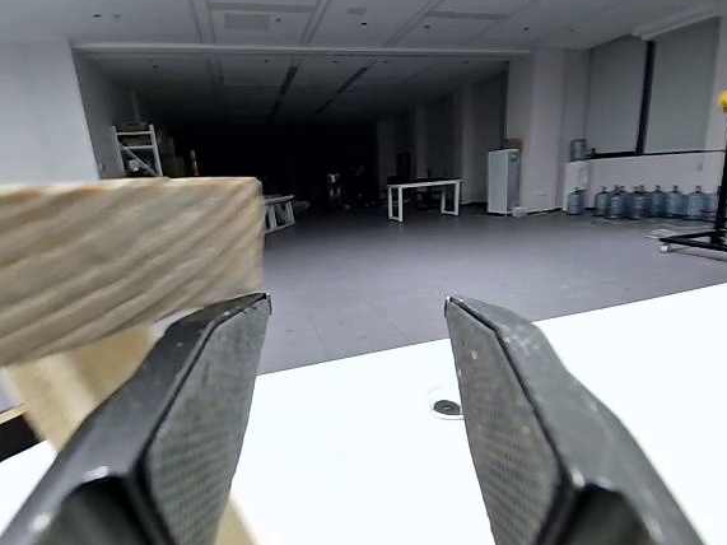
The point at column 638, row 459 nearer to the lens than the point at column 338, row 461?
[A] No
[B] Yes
B

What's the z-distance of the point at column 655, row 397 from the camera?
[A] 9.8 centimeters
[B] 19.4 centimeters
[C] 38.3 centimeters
C

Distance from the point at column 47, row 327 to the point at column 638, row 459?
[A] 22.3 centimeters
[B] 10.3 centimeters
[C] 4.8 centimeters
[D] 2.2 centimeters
B

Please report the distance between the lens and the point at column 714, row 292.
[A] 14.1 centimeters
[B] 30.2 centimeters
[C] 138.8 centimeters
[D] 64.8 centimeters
D

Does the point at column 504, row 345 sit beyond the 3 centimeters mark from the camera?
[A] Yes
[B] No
A

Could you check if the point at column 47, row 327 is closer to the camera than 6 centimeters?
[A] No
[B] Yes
A

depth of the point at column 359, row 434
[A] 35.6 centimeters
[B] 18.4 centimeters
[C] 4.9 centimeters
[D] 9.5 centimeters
A

